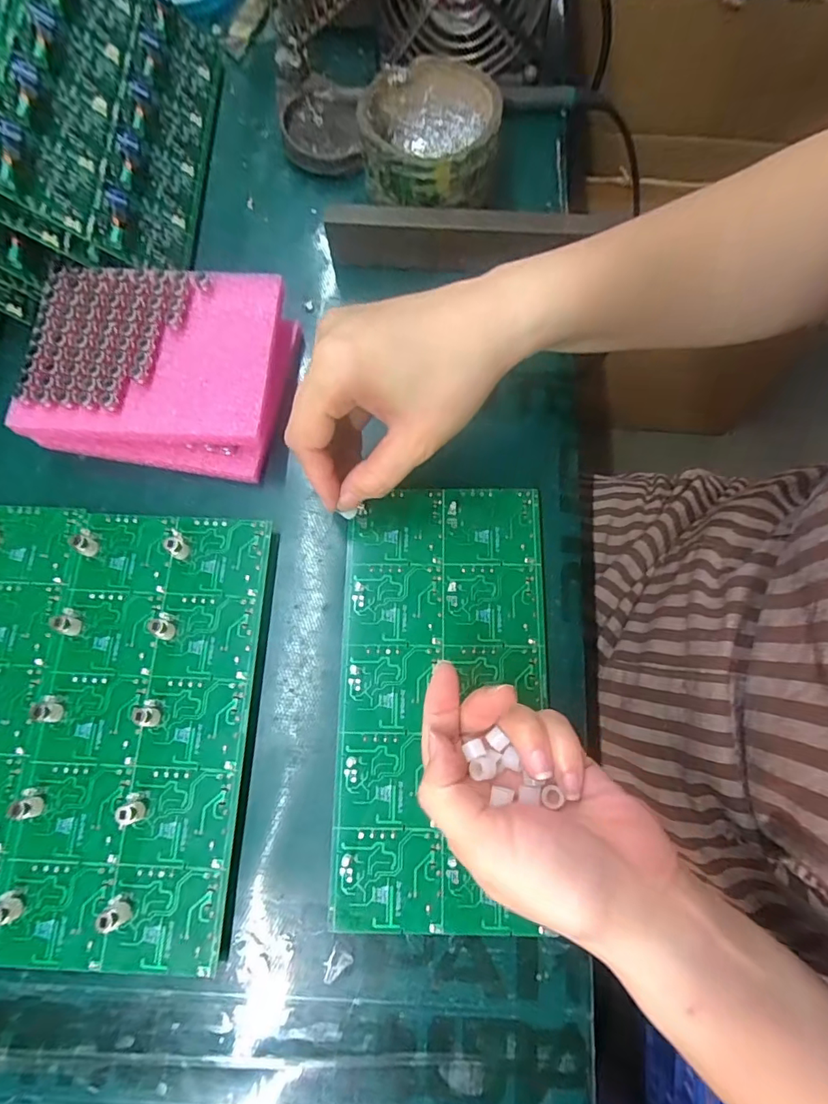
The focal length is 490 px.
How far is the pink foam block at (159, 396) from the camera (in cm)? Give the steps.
Opposite edges: (23, 372), (294, 372)
Physical span ~ 16.2 cm
Apparent span = 294 - 23 = 271 px
Depth = focal length * physical span / apparent span = 490 * 16.2 / 271 = 29.3 cm
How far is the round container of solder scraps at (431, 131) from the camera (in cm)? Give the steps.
Opposite edges: (430, 56), (430, 207)
Physical span ~ 9.8 cm
Apparent span = 207 - 56 = 151 px
Depth = focal length * physical span / apparent span = 490 * 9.8 / 151 = 31.8 cm
